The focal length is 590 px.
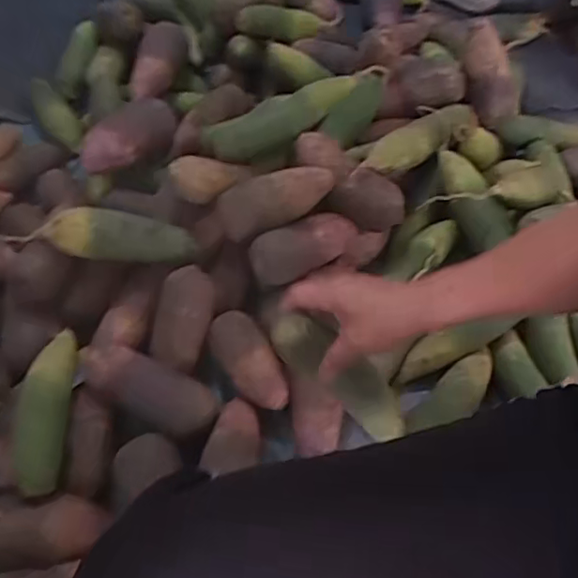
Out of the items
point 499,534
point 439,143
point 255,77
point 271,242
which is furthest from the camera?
point 255,77

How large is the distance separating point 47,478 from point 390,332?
16.24 inches

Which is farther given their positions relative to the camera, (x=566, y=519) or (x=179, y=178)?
(x=179, y=178)

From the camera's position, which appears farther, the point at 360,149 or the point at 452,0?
the point at 452,0

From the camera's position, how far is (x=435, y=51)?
1.086m

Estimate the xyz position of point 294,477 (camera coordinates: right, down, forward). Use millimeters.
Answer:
(3, 105, 326)

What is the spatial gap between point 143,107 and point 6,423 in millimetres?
492

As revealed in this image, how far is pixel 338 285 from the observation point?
50.3 cm

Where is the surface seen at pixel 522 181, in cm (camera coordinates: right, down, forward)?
(32.1, -14.8, 80.6)

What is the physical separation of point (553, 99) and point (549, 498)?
1.012 meters

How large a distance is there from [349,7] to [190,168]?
60.5cm

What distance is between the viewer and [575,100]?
1.180 metres

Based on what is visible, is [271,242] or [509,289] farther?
[271,242]

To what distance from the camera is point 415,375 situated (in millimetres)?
764

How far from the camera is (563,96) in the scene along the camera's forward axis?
1.146m

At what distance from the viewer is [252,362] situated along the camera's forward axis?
70.8 cm

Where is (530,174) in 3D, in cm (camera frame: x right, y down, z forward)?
(34.9, -16.4, 84.5)

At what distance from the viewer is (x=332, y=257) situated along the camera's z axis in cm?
79.5

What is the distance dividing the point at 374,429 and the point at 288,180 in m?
0.334

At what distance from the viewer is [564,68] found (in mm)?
1121

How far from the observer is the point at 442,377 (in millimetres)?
730

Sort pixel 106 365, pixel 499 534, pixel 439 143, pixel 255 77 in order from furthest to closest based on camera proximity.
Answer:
1. pixel 255 77
2. pixel 439 143
3. pixel 106 365
4. pixel 499 534

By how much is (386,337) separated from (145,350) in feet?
1.192
